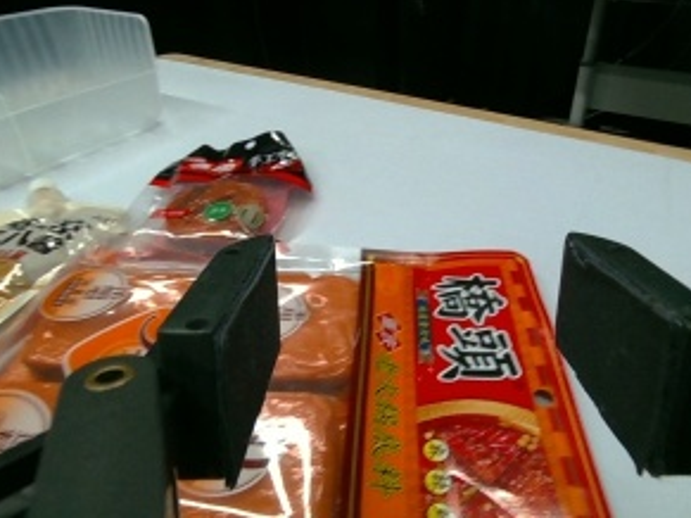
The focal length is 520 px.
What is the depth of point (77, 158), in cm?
42.4
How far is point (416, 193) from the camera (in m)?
0.363
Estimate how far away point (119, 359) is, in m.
0.068
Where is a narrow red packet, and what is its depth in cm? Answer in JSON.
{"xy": [471, 447], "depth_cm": 18.4}
